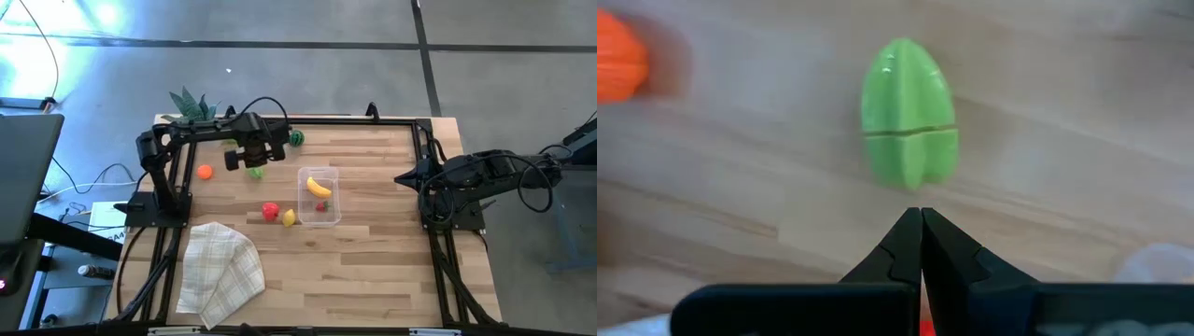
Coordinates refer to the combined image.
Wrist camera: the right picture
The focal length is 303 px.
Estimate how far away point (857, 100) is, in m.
0.191
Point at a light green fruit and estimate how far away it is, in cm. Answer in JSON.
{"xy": [910, 111], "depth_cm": 15.0}
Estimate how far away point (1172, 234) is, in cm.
20.2
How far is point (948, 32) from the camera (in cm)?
17.6
